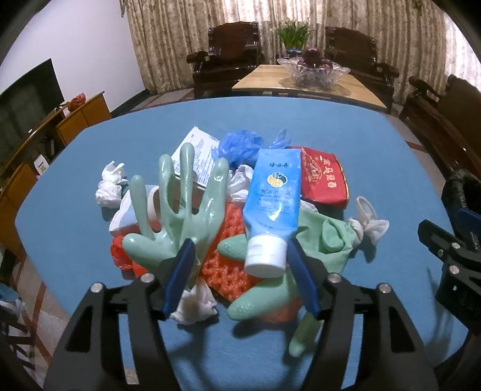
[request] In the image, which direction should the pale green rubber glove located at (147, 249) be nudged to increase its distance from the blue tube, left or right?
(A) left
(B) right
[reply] A
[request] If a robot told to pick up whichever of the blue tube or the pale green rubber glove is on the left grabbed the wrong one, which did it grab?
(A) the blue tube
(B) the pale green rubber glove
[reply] A
